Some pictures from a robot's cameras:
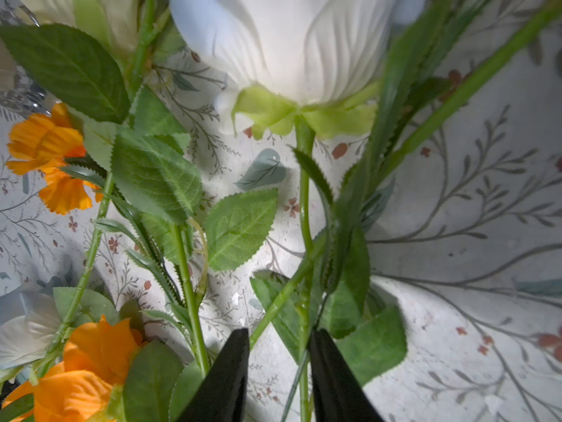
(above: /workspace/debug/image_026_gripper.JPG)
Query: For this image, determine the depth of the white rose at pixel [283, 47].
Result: around 0.070 m
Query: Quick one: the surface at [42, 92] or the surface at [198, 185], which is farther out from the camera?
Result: the surface at [42, 92]
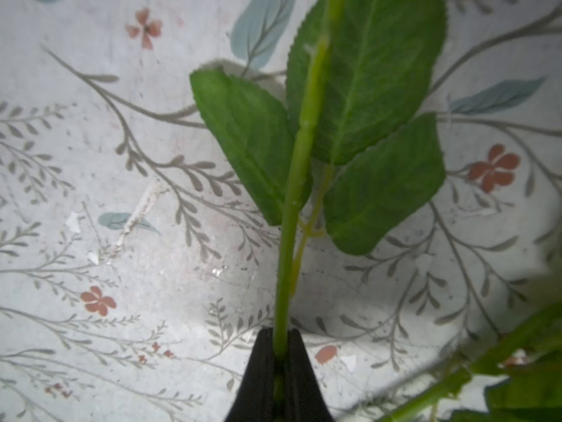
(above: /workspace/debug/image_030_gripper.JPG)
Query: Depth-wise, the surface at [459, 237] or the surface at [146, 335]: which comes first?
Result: the surface at [459, 237]
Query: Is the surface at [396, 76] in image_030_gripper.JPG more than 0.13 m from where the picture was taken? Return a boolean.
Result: false
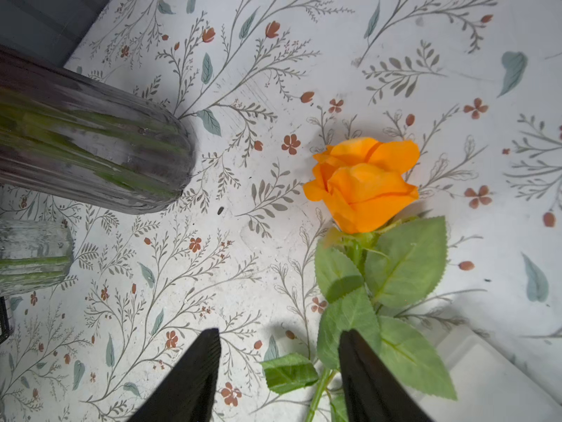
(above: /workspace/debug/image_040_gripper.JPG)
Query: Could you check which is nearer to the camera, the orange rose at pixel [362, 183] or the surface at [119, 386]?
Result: the orange rose at pixel [362, 183]
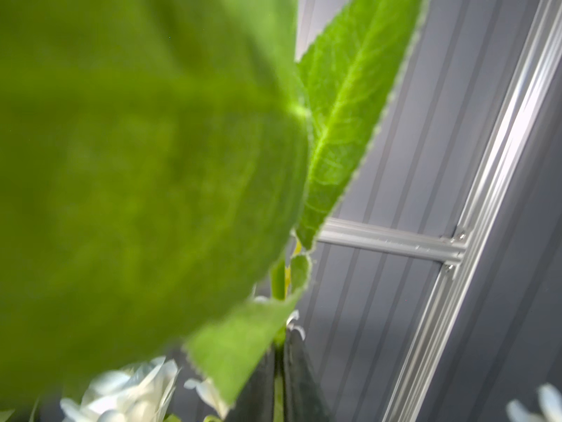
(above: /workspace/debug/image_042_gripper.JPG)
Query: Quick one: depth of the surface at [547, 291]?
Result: around 0.321 m
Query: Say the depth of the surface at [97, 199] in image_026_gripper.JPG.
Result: around 0.188 m
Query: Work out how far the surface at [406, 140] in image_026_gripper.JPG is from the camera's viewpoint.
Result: around 0.105 m
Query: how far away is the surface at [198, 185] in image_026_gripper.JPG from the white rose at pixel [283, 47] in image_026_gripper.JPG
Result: around 0.085 m
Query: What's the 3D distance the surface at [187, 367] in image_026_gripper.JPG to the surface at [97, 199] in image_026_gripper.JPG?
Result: around 0.138 m
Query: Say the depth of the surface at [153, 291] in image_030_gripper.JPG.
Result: around 0.105 m
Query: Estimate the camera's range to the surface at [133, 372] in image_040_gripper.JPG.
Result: around 0.256 m
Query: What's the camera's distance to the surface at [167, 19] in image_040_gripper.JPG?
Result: around 0.279 m
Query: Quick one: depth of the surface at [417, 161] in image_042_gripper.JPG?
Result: around 0.370 m
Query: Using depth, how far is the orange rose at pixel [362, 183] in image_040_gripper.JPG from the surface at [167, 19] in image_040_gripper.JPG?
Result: around 0.304 m
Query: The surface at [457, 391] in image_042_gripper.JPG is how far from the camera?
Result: around 0.425 m
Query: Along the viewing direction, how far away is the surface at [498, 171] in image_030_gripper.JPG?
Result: around 0.085 m
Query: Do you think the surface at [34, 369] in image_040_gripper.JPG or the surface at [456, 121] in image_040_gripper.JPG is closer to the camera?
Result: the surface at [456, 121] in image_040_gripper.JPG
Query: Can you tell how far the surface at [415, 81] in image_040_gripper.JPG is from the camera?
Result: around 0.176 m
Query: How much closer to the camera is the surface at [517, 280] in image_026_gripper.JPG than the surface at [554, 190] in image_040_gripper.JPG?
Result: 0.045 m
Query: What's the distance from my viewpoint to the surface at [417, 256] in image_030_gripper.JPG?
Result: around 0.095 m
